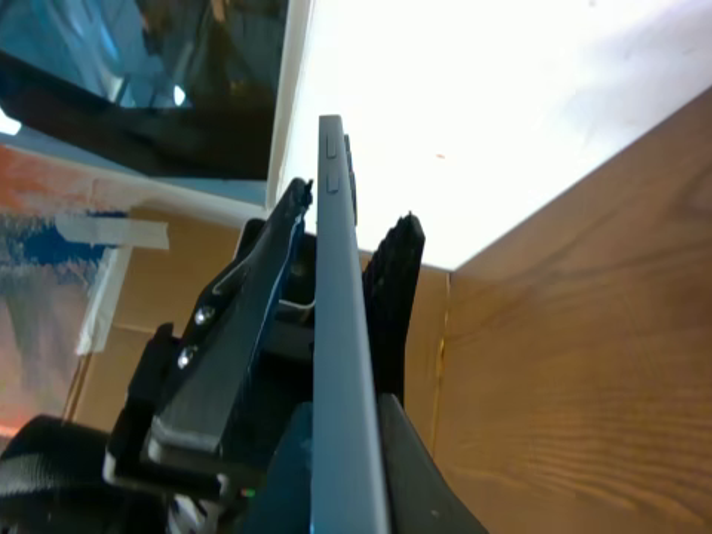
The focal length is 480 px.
- 3D distance between pixel (509, 131) and pixel (629, 206): 14.4 centimetres
- direct distance pixel (144, 198)–pixel (549, 257): 67.2 centimetres
- farther of pixel (539, 85) and pixel (6, 462): pixel (539, 85)
- pixel (387, 456) camera distance: 7.6 centimetres
- viewer distance to pixel (509, 131): 53.1 centimetres
